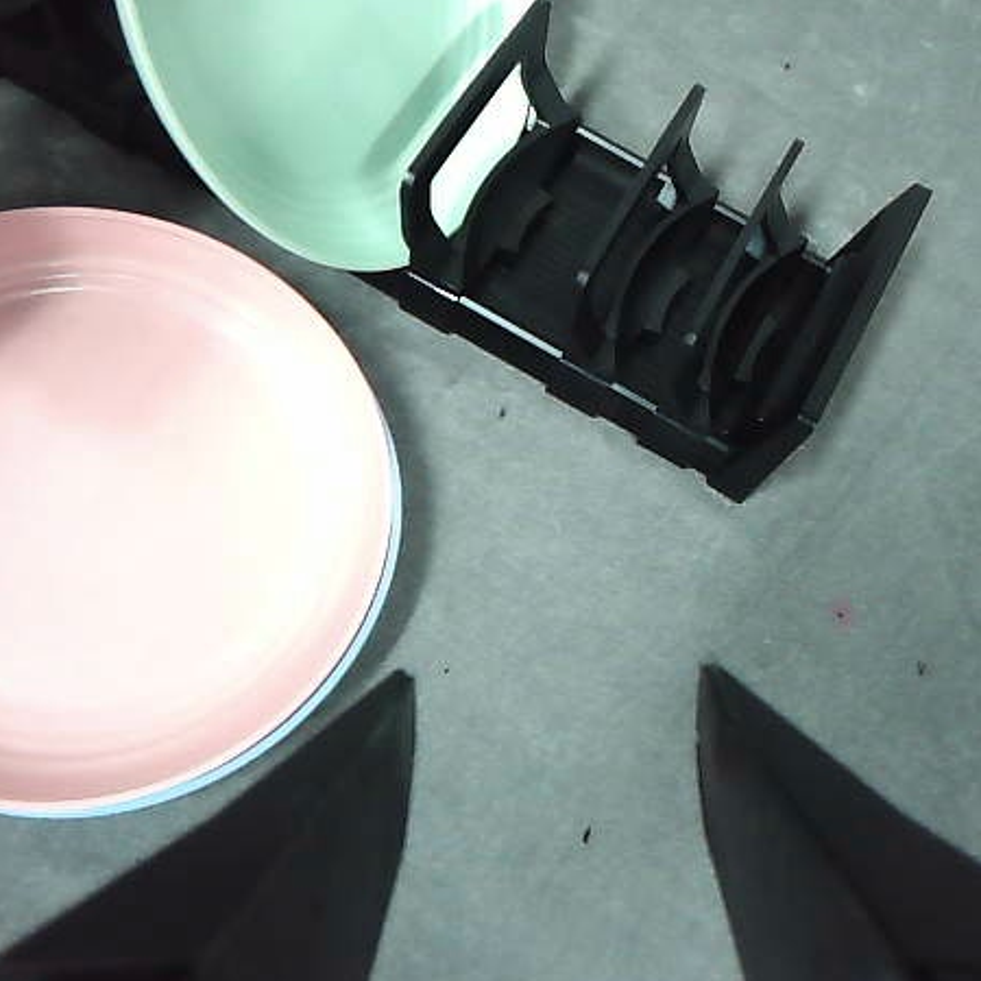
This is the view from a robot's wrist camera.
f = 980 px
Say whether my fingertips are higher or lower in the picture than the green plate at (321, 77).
lower
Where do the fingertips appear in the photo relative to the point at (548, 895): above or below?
above
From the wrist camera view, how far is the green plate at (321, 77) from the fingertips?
31.8 centimeters
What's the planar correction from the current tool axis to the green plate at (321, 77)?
8.8 centimeters to the left, 7.4 centimeters up
